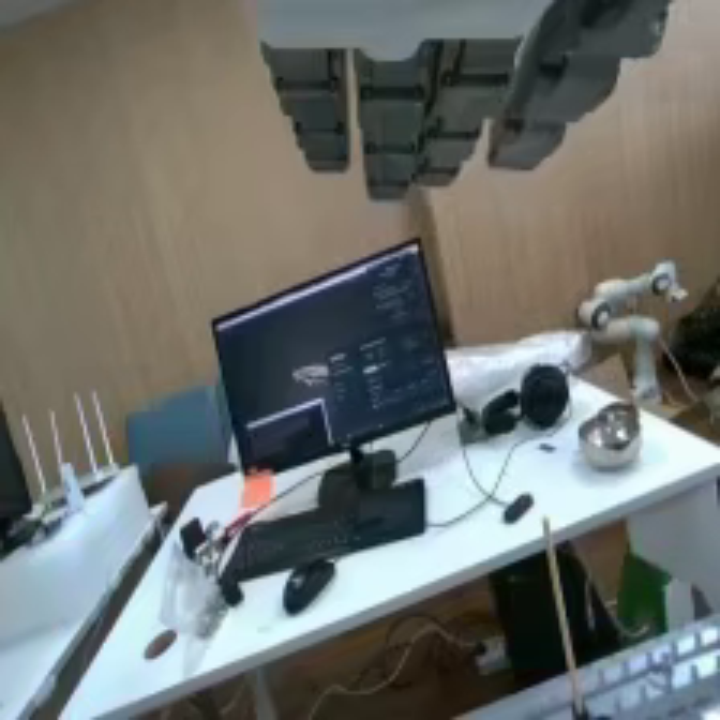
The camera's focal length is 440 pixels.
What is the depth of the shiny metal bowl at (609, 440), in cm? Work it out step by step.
Physical span ≈ 12.4 cm
Opposite edges: (609, 403), (609, 467)
Span in pixels = 467 - 403 = 64 px
Depth = focal length · physical span / span in pixels = 440 · 12.4 / 64 = 85.2 cm
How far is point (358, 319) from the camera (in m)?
1.063
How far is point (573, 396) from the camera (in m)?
1.119
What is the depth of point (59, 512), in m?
1.109
